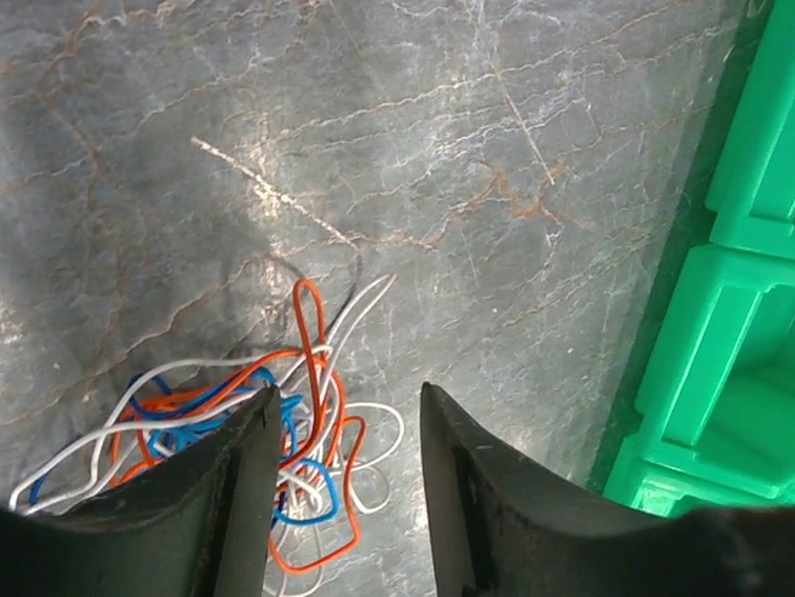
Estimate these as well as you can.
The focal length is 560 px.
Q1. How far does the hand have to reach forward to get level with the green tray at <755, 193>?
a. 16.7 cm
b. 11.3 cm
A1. b

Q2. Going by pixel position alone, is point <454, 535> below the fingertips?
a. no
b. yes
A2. b

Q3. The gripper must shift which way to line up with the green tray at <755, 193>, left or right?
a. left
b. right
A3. b

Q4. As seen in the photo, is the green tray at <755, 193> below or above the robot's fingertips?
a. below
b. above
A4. b

